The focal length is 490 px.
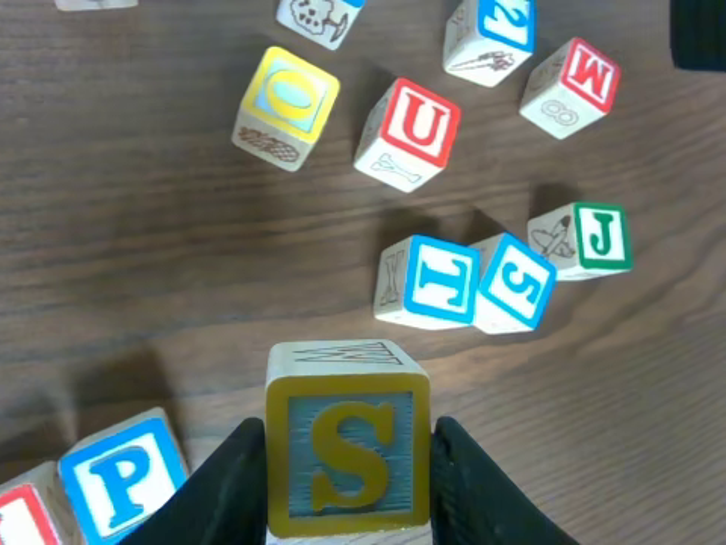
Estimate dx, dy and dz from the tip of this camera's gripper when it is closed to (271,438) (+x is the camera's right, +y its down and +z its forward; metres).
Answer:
(-0.010, -0.006, -0.012)

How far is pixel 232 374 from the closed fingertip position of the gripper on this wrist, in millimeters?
98

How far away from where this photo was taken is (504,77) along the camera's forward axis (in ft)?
0.84

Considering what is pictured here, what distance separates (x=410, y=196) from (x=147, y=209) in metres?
0.11

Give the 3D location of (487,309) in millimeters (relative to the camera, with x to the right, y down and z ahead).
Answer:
(49, 15, 197)

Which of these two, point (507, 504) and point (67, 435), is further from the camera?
point (67, 435)

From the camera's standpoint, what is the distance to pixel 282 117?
0.574ft

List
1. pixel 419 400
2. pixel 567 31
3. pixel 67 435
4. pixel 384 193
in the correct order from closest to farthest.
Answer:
pixel 419 400 → pixel 67 435 → pixel 384 193 → pixel 567 31

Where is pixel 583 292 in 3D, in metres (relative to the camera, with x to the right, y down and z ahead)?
(0.110, 0.010, 0.250)

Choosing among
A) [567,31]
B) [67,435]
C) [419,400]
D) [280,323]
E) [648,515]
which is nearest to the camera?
[419,400]

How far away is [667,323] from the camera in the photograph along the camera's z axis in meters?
0.27

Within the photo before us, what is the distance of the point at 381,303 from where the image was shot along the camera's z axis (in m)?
0.20

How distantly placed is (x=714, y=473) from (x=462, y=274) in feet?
0.63

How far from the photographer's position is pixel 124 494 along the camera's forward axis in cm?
13.8

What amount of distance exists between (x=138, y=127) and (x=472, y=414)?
18.1 centimetres

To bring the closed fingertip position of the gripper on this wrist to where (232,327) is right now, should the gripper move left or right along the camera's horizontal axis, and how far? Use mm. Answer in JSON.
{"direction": "left", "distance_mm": 45}

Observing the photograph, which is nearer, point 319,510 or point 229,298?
point 319,510

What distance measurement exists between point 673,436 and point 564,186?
0.14m

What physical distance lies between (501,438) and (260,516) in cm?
15.9

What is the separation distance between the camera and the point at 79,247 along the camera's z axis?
0.17 m

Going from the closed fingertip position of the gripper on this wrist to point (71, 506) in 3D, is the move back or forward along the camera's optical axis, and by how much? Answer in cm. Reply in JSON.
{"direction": "forward", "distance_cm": 4.7}

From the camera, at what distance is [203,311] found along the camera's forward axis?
0.18 meters

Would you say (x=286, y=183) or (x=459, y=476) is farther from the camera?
(x=286, y=183)

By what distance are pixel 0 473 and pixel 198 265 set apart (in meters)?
0.09

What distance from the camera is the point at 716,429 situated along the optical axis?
0.27 meters

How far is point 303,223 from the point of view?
0.20 metres

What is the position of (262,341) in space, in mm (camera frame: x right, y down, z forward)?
(-39, 27, 189)
